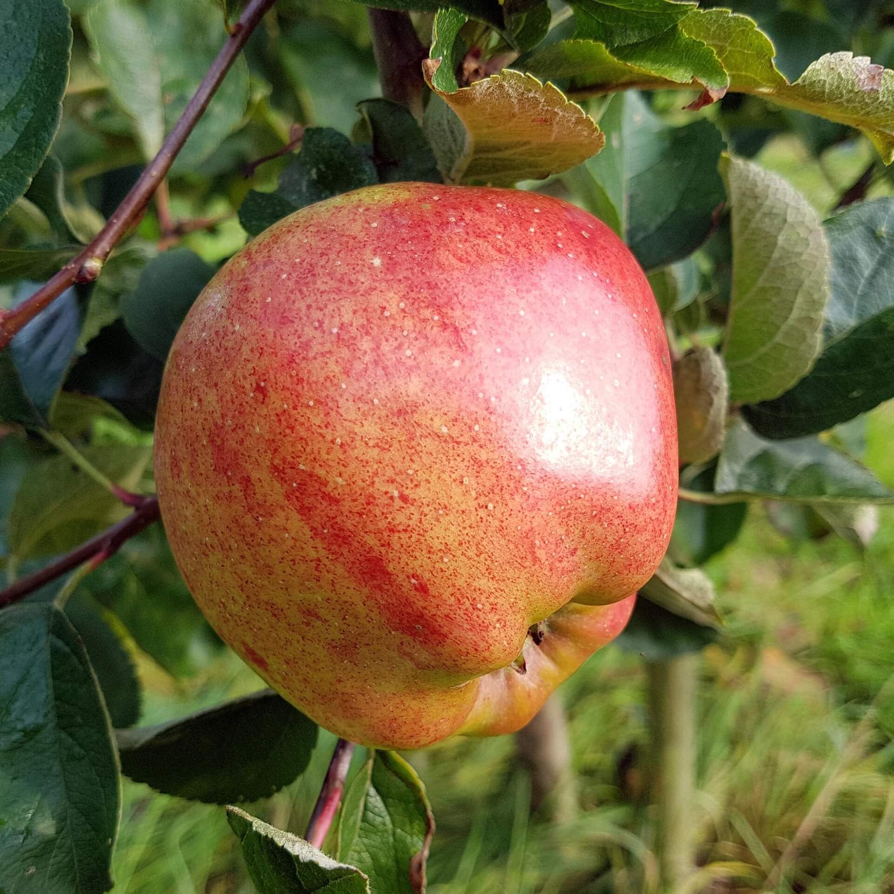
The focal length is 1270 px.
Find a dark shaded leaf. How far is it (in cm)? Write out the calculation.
Position in the image: (223, 750)
Endpoints: (123, 764), (315, 737)
Size in pixels = sqrt((315 - 123)**2 + (764 - 737)**2) = 194 px
Real size ~ 3.5 cm
Depth = focal length * real size / size in pixels = 1270 * 3.5 / 194 = 22.9 cm
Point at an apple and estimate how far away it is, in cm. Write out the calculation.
Position in the image: (418, 456)
Endpoints: (351, 737), (485, 192)
Size in pixels = sqrt((485 - 351)**2 + (737 - 192)**2) = 561 px
Real size ~ 7.9 cm
Depth = focal length * real size / size in pixels = 1270 * 7.9 / 561 = 17.9 cm
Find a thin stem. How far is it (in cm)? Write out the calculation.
Position in the image: (330, 794)
Endpoints: (313, 845), (347, 741)
Size in pixels = sqrt((347 - 313)**2 + (845 - 741)**2) = 109 px
Real size ~ 1.8 cm
Depth = focal length * real size / size in pixels = 1270 * 1.8 / 109 = 21.0 cm
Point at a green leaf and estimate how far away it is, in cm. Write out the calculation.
Position in the image: (772, 283)
Endpoints: (767, 171), (774, 396)
Size in pixels = sqrt((774 - 767)**2 + (396 - 171)**2) = 225 px
Real size ~ 4.0 cm
Depth = focal length * real size / size in pixels = 1270 * 4.0 / 225 = 22.6 cm
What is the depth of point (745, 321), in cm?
23.4
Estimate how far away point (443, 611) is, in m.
0.174
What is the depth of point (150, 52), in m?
0.270
